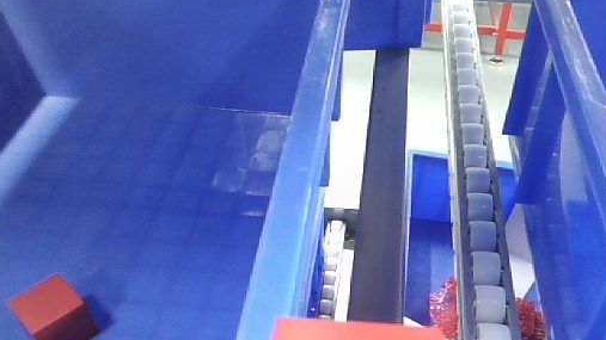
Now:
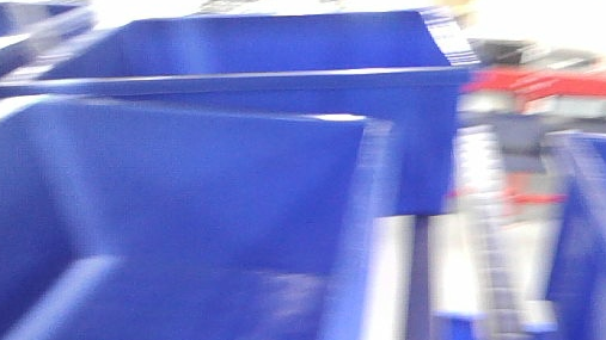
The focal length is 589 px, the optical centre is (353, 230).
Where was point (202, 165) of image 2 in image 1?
out of view
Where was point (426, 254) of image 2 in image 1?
[397, 88]
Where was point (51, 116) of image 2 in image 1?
out of view
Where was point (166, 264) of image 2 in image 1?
[130, 101]
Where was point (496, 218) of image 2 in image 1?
[468, 52]
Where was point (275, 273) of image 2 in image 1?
[243, 110]
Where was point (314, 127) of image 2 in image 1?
out of view
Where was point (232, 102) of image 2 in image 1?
out of view
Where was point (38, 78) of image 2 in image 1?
out of view
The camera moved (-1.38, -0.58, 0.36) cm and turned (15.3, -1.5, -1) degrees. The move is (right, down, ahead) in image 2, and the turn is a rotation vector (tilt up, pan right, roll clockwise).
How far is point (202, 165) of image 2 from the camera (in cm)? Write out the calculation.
In image 1: out of view, so can't triangulate
Depth by eye ≈ 55.3 cm
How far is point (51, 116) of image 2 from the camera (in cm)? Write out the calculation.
In image 1: out of view, so can't triangulate
Depth by eye ≈ 54.3 cm
